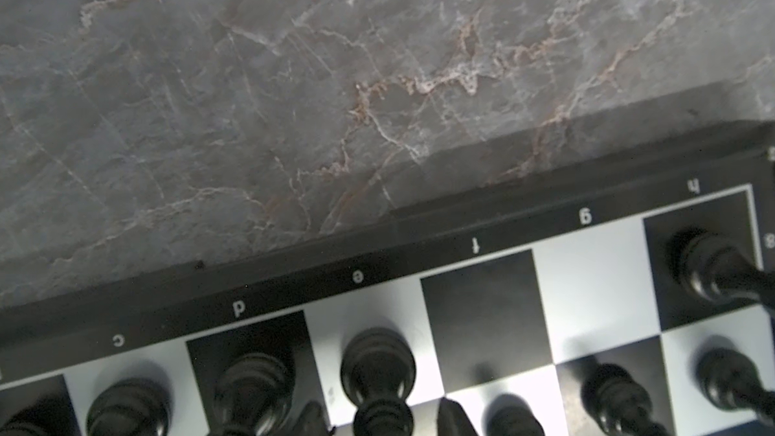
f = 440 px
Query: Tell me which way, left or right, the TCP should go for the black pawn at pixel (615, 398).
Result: Right
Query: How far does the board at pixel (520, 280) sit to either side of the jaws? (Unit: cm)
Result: 3.8 cm to the right
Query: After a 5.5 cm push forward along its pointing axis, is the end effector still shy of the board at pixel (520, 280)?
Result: No
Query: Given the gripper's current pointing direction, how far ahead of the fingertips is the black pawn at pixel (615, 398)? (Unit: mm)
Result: 17 mm
